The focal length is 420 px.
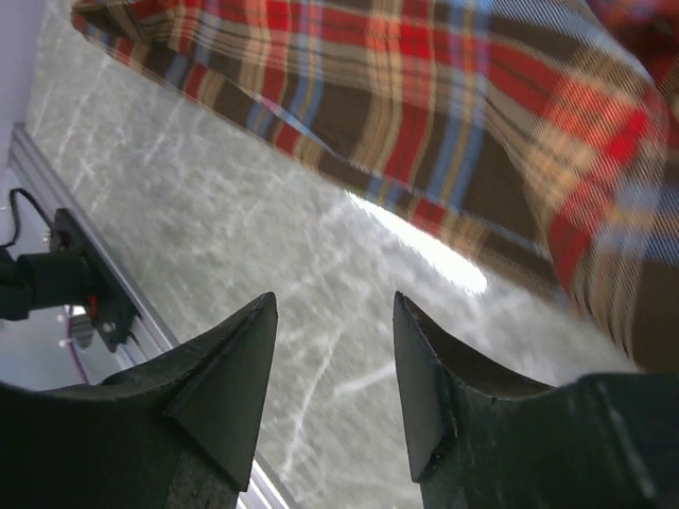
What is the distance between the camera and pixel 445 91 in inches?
7.89

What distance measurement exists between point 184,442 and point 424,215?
0.582 ft

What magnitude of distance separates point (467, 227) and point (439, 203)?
20 mm

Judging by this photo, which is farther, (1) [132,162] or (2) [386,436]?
(1) [132,162]

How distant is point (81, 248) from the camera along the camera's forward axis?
483mm

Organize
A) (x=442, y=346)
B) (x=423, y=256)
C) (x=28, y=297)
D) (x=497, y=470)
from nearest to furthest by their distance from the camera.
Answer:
1. (x=497, y=470)
2. (x=442, y=346)
3. (x=423, y=256)
4. (x=28, y=297)

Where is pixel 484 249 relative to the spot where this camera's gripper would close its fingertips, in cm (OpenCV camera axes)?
(7.3, -2.0, 5.7)

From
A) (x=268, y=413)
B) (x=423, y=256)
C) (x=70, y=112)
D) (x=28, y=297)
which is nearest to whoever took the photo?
(x=423, y=256)

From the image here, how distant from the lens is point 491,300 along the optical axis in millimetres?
223

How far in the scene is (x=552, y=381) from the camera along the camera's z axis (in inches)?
8.17

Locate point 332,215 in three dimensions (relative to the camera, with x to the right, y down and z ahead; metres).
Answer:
(-0.010, -0.024, 0.281)

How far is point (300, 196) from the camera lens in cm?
29.6

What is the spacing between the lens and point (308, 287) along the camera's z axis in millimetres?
298

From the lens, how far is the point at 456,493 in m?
0.070

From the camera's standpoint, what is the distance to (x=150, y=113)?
0.400 m

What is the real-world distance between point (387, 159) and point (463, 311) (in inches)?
3.75

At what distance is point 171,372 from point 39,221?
65.7 cm

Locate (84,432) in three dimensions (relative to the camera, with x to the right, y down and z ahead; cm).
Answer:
(-3.1, 2.1, 4.8)

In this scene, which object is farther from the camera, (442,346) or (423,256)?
(423,256)

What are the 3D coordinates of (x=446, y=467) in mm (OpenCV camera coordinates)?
(16, 36, 68)

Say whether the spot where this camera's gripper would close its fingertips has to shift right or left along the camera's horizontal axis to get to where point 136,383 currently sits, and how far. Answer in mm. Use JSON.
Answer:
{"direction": "left", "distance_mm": 31}

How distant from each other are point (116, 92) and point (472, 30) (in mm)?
403

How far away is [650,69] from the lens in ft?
0.513

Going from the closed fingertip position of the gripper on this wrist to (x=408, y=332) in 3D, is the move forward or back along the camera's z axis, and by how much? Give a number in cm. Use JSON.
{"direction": "back", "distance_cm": 4.1}

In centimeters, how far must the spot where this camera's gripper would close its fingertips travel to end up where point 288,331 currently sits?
17.3

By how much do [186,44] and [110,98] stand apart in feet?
0.536
